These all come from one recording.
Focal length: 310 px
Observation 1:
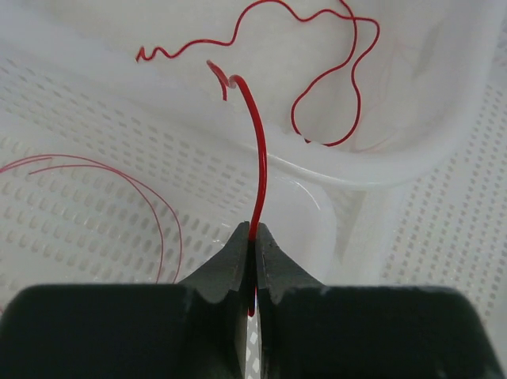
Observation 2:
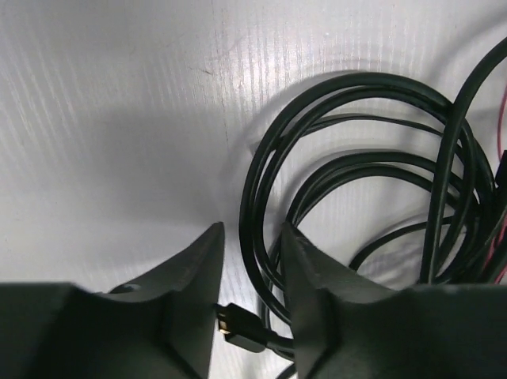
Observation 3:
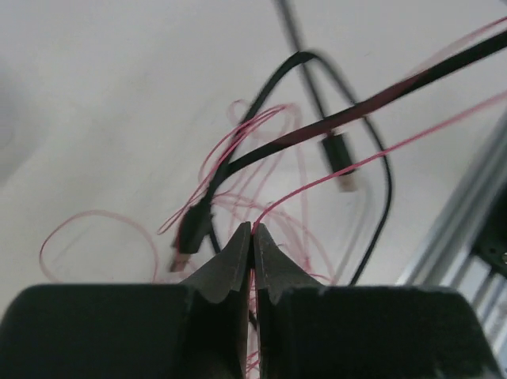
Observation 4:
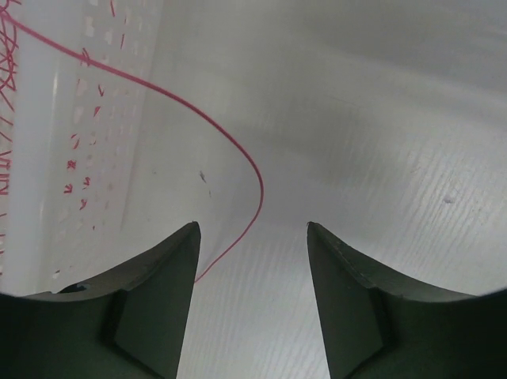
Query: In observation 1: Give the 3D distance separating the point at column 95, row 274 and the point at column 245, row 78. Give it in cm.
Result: 21.5 centimetres
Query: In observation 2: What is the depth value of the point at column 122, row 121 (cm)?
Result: 12.7 centimetres
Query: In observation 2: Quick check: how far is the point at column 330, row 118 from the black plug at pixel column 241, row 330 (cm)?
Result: 10.1 centimetres
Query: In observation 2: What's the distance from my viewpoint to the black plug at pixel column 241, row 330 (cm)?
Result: 12.5 centimetres
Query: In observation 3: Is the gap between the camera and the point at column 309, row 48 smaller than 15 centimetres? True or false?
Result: False
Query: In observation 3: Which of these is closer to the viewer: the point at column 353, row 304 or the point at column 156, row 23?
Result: The point at column 353, row 304
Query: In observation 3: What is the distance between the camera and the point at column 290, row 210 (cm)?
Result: 32.8 centimetres
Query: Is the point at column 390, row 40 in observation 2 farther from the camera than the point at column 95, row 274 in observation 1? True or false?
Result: False
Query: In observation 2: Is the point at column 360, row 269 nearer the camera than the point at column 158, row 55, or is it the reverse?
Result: The point at column 158, row 55
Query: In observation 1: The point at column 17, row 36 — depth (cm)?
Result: 12.1 centimetres
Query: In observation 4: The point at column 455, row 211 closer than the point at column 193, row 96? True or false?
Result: True
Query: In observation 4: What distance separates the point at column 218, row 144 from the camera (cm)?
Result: 18.2 centimetres
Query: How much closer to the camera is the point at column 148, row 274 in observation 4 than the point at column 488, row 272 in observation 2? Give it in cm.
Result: 9.2 centimetres
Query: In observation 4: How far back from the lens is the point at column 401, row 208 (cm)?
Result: 16.2 centimetres
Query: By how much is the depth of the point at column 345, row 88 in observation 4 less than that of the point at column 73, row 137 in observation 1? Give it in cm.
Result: 8.4 centimetres
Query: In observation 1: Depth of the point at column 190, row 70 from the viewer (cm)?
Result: 28.1 centimetres
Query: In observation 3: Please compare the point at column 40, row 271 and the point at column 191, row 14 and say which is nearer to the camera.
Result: The point at column 40, row 271
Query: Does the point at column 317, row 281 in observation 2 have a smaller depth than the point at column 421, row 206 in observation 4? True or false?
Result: True
